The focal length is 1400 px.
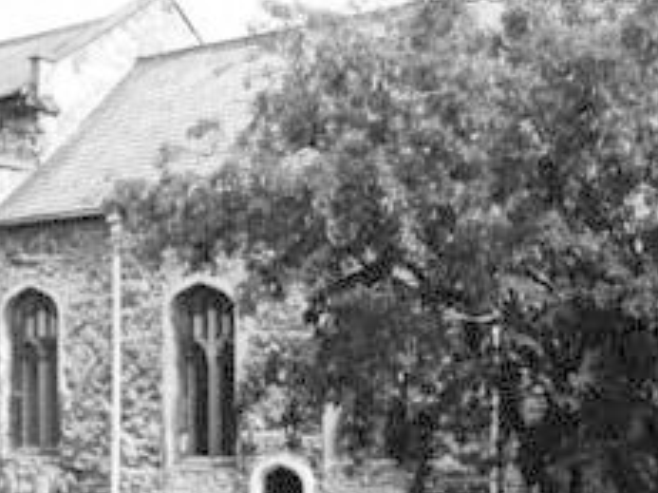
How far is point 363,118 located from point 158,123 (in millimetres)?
13561

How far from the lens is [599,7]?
1223 centimetres

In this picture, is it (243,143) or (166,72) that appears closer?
(243,143)

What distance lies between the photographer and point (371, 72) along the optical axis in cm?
1177

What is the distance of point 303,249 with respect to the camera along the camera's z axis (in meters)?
12.1

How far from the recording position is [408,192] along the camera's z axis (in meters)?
11.2

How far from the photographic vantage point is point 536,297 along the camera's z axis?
1124 cm

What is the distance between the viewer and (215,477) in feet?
69.3

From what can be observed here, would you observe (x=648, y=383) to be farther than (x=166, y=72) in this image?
No

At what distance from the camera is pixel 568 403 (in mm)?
12370

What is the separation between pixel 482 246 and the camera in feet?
35.7

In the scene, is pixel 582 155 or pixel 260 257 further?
pixel 260 257

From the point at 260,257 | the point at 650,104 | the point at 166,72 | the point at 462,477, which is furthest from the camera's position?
the point at 166,72

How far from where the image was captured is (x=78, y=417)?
22.6 metres

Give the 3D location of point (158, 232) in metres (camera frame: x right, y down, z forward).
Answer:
(-1.56, -0.13, 12.72)

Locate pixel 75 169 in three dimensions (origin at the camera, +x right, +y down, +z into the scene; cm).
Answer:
(-449, -136, 2463)

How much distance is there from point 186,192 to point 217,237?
0.49 m

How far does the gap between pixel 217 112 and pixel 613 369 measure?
1287cm

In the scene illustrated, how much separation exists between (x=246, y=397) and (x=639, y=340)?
3.73 metres

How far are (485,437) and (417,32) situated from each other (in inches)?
289

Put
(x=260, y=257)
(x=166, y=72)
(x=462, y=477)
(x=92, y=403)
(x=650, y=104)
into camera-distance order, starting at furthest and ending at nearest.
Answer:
(x=166, y=72), (x=92, y=403), (x=462, y=477), (x=260, y=257), (x=650, y=104)

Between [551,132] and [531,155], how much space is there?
32 cm

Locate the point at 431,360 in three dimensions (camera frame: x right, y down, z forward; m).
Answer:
(0.86, 0.96, 12.00)
